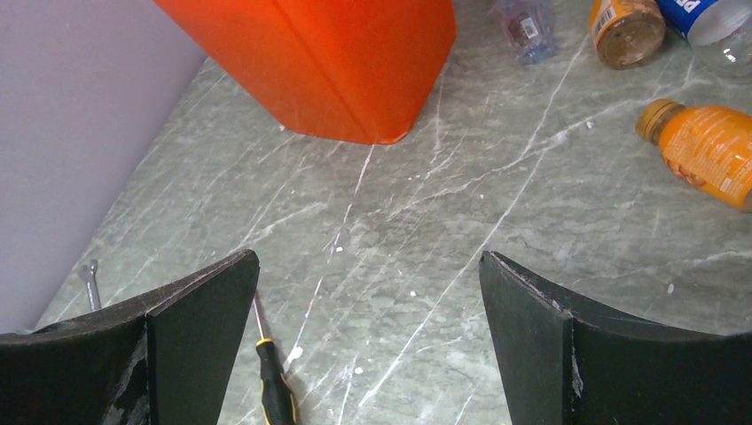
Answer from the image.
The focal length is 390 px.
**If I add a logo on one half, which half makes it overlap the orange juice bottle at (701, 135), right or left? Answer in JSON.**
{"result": "right"}

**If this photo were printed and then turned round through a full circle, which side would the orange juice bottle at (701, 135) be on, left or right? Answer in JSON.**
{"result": "right"}

